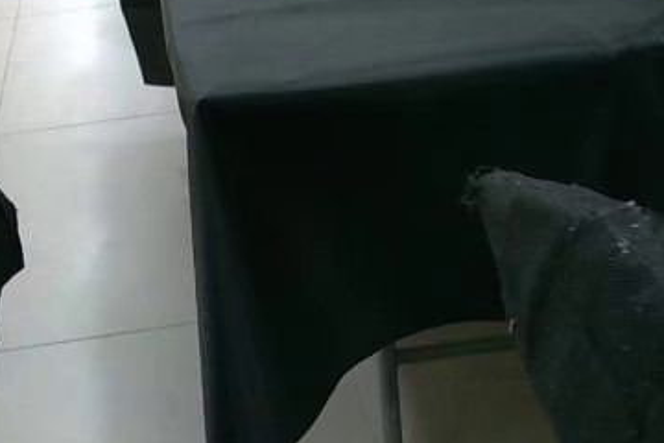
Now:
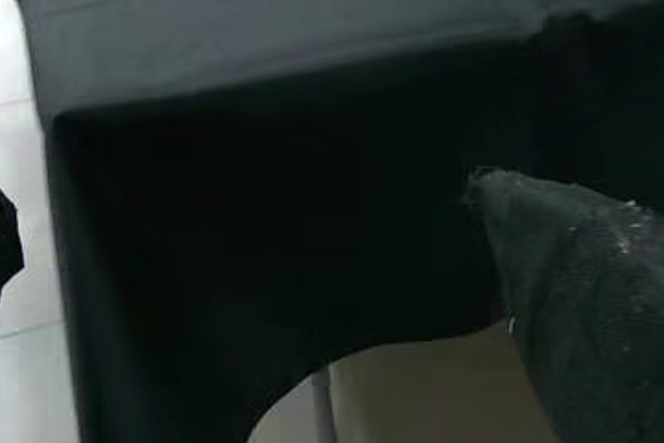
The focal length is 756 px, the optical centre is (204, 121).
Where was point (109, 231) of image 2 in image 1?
[234, 201]
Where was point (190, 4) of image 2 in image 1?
[310, 21]
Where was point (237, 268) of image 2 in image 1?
[338, 245]
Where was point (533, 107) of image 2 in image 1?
[611, 126]
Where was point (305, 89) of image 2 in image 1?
[408, 95]
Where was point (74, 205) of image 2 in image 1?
[208, 176]
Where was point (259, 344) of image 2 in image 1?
[351, 315]
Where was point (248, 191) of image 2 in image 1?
[353, 178]
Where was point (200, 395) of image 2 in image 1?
[298, 352]
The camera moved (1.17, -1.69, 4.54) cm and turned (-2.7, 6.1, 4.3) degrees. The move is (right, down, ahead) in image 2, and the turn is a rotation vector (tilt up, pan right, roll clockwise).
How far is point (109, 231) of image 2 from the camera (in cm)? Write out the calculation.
In image 1: (234, 201)
Lens distortion: small
Corrected for the turn = (234, 201) rotated by (2.7, -6.1, -4.3) degrees = (158, 166)
Shift in y = 166 − 231 = -65 px
Pixels from centre = 166 − 121 = 45 px
Depth = (focal length × move down − pixels from centre × move ahead) ÷ shift = (756 × (-1.69) − 45 × 4.54) ÷ (-65) = (-1277.64 − 204.3) ÷ (-65) = -1481.94 ÷ (-65) = 22.8 cm
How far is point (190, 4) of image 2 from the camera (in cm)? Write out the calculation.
In image 1: (310, 21)
Lens distortion: small
Corrected for the turn = (310, 21) rotated by (2.7, -6.1, -4.3) degrees = (220, -19)
Shift in x = 220 − 190 = 30 px
Pixels from centre = 220 − 204 = 16 px
Depth = (focal length × move right − pixels from centre × move ahead) ÷ shift = (756 × 1.17 − 16 × 4.54) ÷ 30 = (884.52 − 72.64) ÷ 30 = 811.88 ÷ 30 = 27.1 cm
